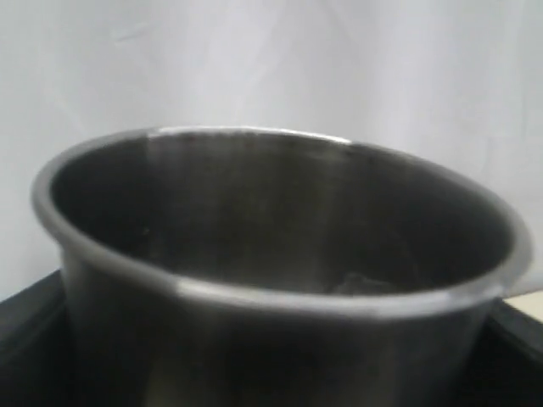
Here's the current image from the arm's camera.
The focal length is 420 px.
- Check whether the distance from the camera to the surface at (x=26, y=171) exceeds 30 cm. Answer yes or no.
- no
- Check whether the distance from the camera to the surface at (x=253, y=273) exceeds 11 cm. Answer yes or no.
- yes
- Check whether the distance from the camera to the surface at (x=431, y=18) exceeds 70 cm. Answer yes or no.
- no
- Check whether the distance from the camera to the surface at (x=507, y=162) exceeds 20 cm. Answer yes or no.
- yes
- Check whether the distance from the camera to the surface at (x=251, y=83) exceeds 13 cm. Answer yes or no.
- yes
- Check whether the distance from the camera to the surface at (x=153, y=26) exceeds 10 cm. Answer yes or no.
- yes
